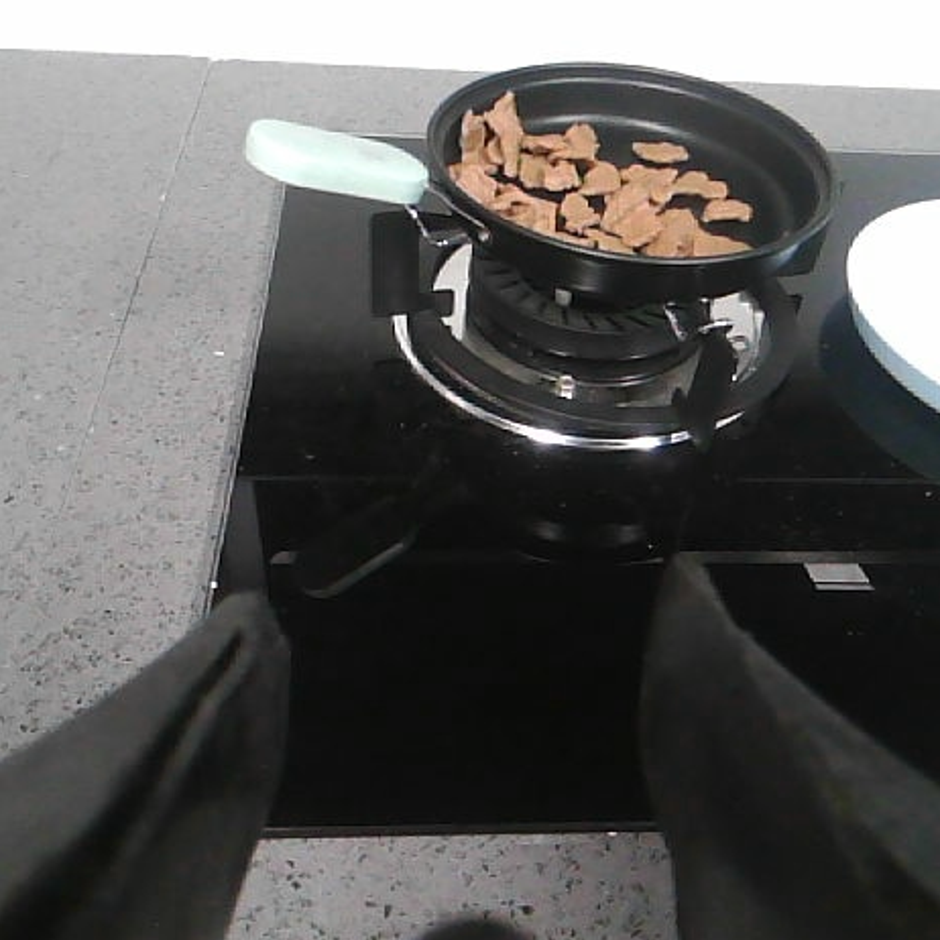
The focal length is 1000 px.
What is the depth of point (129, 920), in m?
0.077
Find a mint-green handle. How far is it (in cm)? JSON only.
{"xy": [310, 157], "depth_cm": 32.2}
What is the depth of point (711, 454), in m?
0.403
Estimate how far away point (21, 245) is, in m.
0.487
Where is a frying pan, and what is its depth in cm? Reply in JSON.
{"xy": [776, 167], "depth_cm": 42.9}
